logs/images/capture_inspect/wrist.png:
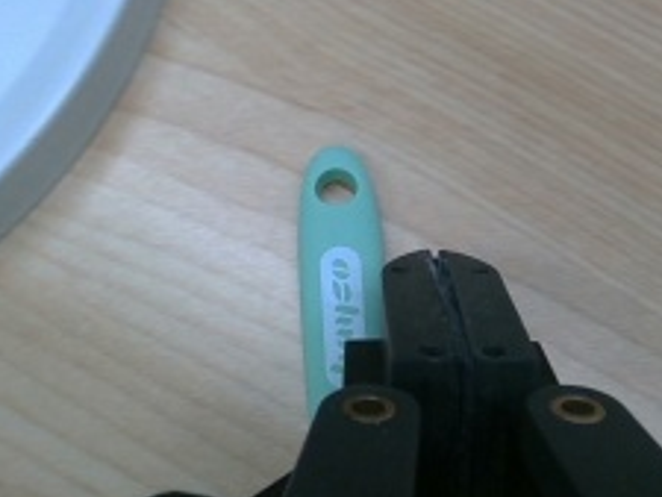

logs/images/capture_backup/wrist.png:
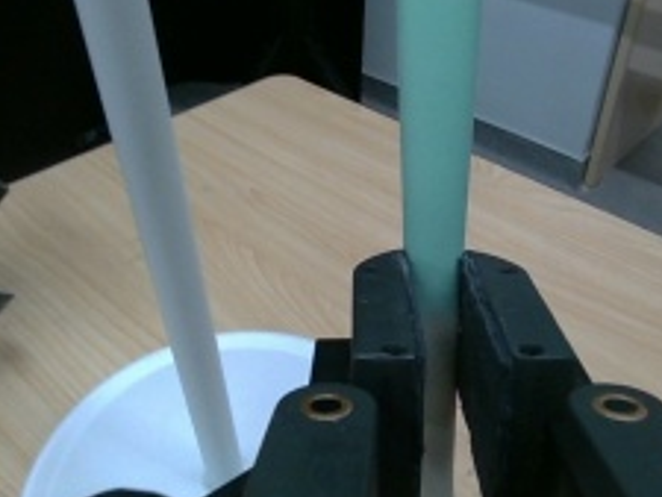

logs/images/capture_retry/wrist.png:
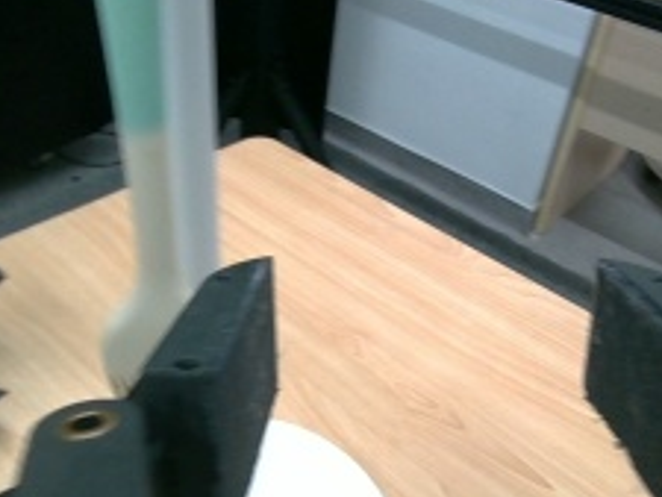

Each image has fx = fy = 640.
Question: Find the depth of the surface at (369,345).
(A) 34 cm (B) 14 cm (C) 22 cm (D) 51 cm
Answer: (D)

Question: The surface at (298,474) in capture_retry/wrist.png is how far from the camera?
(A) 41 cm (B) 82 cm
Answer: (A)

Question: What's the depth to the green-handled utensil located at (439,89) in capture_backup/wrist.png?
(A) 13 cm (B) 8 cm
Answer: (B)

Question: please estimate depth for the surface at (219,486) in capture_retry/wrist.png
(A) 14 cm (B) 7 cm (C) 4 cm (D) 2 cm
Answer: (B)

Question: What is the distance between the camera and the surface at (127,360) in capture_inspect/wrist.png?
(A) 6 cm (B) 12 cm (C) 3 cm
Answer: (B)

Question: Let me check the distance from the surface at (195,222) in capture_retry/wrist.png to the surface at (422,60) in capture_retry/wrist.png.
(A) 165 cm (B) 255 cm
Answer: (A)

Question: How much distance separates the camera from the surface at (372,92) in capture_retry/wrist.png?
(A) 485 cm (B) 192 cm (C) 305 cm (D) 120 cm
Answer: (B)

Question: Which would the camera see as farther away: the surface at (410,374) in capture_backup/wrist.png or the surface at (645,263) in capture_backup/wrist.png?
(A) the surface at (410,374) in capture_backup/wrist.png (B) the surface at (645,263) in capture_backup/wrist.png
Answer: (B)

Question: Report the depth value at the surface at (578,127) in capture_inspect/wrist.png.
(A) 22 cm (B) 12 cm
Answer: (B)

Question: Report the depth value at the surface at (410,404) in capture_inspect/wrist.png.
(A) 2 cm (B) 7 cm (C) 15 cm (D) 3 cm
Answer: (B)

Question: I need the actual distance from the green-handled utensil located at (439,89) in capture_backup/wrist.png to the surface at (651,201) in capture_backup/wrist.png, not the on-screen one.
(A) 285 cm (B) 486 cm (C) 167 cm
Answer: (C)

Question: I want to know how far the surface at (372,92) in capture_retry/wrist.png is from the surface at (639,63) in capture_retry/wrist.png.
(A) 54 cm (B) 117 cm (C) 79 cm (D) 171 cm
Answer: (C)

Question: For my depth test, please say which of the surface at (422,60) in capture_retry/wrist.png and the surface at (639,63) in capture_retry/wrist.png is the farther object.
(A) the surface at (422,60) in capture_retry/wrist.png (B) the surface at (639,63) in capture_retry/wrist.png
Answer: (A)

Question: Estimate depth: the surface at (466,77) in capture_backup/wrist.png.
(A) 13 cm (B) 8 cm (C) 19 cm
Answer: (B)

